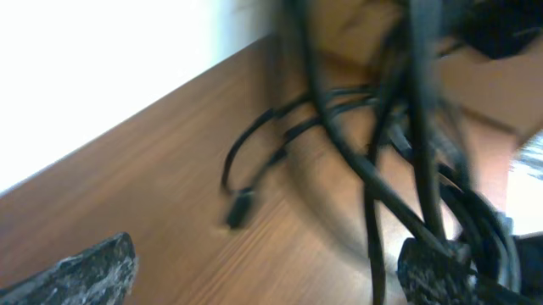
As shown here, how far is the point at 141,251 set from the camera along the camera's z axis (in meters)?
0.450

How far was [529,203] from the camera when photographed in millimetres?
595

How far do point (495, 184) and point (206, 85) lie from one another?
0.745 metres

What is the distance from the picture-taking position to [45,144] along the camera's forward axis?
0.516 meters

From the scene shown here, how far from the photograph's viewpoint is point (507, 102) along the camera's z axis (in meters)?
0.735

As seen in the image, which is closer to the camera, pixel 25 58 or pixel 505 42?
pixel 505 42

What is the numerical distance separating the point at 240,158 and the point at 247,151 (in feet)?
0.078

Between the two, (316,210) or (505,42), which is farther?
(316,210)

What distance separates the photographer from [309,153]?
2.046ft

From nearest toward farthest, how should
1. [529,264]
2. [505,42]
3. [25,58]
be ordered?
[505,42] < [529,264] < [25,58]

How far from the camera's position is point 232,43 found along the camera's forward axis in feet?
2.751

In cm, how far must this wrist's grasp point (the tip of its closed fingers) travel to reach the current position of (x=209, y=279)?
38.7

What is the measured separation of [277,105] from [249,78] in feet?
0.453

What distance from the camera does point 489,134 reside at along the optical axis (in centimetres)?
73.7

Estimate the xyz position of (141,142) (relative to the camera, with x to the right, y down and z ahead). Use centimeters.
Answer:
(-28.5, -2.3, 59.9)

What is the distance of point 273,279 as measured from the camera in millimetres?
441

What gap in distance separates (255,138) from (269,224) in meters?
0.217

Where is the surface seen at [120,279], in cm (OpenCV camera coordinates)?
(-4.7, 3.9, 8.5)

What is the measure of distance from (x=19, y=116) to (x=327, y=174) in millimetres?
568

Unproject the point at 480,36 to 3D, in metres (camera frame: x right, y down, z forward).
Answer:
(0.098, -0.055, 0.128)

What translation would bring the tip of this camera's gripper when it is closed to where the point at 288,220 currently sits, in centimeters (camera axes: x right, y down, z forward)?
(3.1, 9.2, 41.6)

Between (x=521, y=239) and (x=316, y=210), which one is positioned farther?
(x=316, y=210)

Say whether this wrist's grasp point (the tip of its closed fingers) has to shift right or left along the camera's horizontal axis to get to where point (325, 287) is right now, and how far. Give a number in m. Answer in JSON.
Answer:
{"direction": "right", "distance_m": 0.086}

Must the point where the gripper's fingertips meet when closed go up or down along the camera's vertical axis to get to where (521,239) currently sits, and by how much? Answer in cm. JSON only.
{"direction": "down", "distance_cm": 7.9}

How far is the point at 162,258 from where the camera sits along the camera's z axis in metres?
0.445

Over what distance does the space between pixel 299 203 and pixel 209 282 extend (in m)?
0.213

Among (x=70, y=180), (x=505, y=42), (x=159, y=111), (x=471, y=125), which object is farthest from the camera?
(x=471, y=125)
